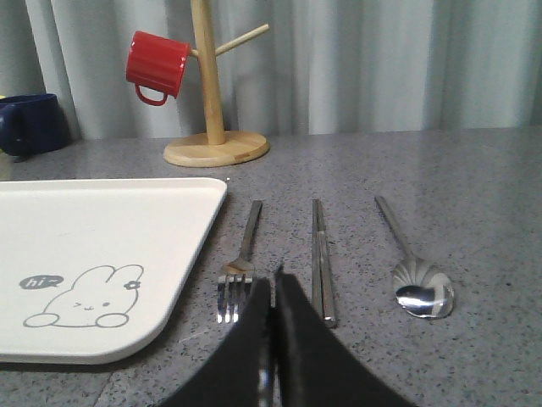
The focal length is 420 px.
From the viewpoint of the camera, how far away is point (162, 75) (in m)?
0.518

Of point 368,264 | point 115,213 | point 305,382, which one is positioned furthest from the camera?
point 115,213

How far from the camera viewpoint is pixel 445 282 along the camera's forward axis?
275 mm

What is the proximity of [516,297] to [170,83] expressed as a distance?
43.1cm

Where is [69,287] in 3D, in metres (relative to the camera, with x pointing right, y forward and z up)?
(-0.144, 0.303, -0.067)

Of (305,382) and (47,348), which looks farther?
(47,348)

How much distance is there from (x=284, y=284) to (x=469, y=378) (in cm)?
15.8

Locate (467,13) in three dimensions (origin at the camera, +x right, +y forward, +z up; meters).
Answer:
(0.280, 0.590, 0.253)

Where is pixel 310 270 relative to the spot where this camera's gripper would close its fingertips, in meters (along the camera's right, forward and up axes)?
(0.028, 0.192, -0.025)

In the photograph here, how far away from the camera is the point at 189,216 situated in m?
0.402

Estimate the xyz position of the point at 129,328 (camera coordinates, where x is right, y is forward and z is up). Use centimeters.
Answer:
(-8.5, 25.7, -8.2)

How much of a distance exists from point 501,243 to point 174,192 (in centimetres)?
31.4

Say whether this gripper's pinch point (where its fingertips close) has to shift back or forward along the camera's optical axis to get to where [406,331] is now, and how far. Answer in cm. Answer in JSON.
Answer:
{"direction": "forward", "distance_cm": 12.9}

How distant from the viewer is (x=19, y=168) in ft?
1.866

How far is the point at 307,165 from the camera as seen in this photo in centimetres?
52.3

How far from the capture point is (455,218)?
1.223 feet

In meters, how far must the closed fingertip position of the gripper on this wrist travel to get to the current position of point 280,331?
0.027

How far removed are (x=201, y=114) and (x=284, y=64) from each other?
15.8 centimetres

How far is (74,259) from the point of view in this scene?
339mm

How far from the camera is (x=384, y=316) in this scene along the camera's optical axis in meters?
0.258

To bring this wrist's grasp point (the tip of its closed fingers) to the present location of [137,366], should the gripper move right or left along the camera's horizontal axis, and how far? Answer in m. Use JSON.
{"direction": "left", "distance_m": 0.075}

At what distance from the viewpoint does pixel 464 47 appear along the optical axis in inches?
23.95

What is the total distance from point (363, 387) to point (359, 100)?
0.633 meters

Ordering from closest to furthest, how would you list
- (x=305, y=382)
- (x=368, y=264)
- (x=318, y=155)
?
(x=305, y=382) → (x=368, y=264) → (x=318, y=155)

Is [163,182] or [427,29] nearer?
[163,182]

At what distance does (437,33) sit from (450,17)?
0.095 feet
